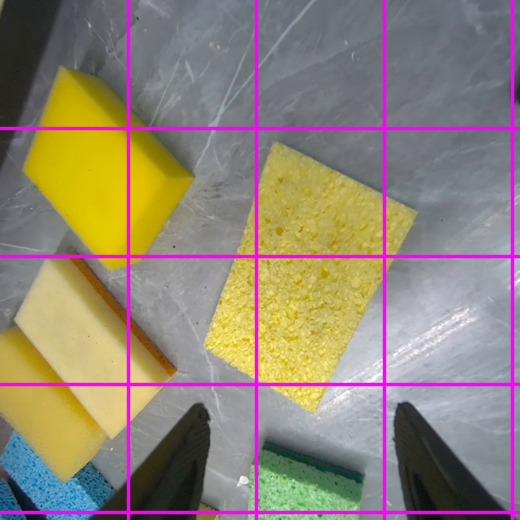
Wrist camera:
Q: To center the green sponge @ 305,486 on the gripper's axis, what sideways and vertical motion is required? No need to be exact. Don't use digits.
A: right zero centimetres / down eleven centimetres
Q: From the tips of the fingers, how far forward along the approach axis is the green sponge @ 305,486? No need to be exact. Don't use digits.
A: four centimetres
